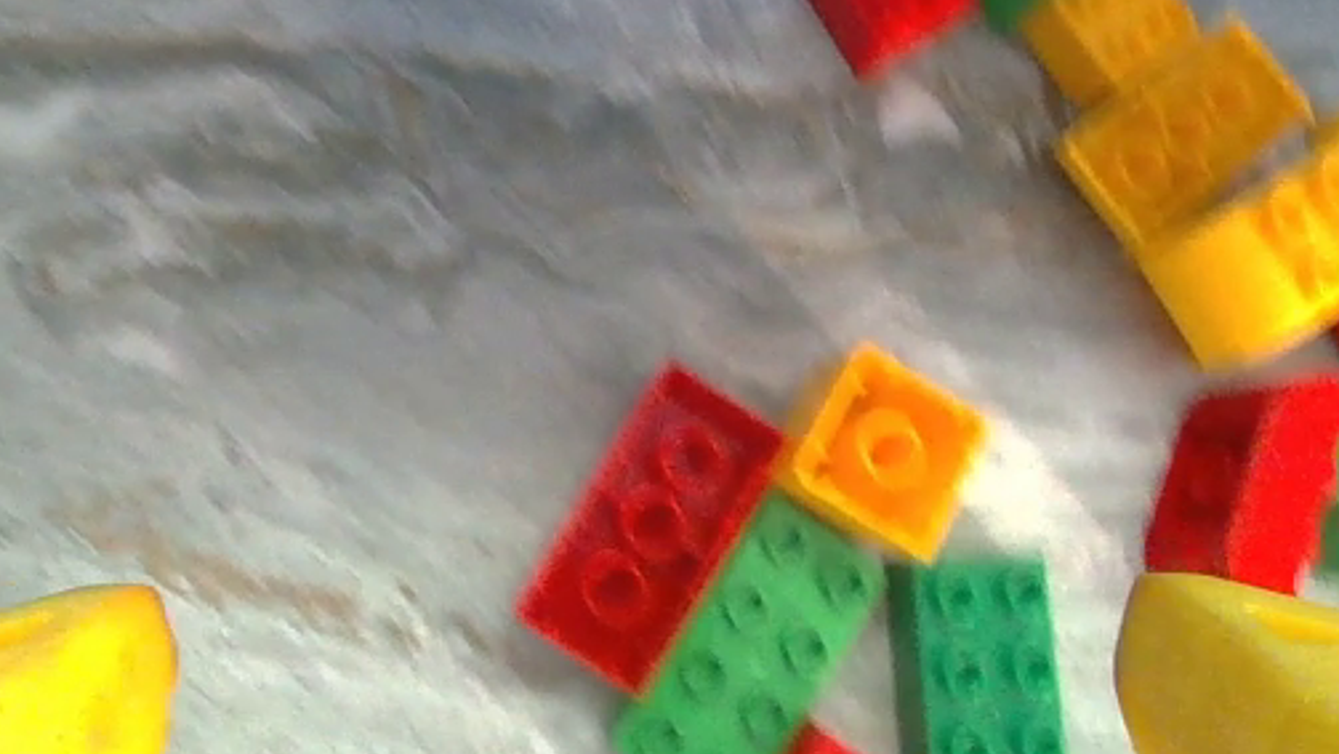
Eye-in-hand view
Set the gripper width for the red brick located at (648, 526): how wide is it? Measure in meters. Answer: Probably around 0.033 m.
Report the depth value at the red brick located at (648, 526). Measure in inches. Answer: Around 9.0 in.
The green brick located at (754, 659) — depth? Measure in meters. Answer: It's 0.223 m away.
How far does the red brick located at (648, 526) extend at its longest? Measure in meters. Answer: Approximately 0.064 m.
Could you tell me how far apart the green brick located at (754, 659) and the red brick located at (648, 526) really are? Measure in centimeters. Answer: About 3.6 cm.
